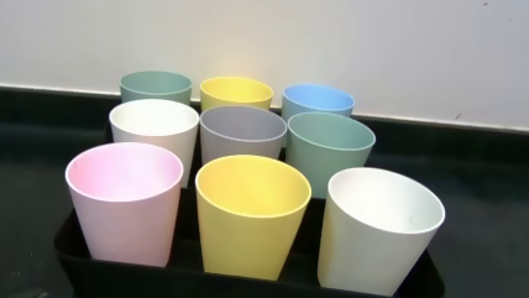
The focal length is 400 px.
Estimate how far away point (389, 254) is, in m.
0.234
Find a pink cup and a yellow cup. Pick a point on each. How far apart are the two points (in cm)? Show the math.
Pink cup: pixel (125, 173), depth ≈ 29.5 cm
Yellow cup: pixel (253, 189), depth ≈ 29.8 cm
Offset across the image ≈ 9.6 cm
Depth offset = 29.8 − 29.5 = 0.3 cm
Distance = √(offset across the image² + depth offset²) = √(9.6² + 0.3²) = 9.6 cm
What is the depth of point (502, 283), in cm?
32.4
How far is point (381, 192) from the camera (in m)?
0.279
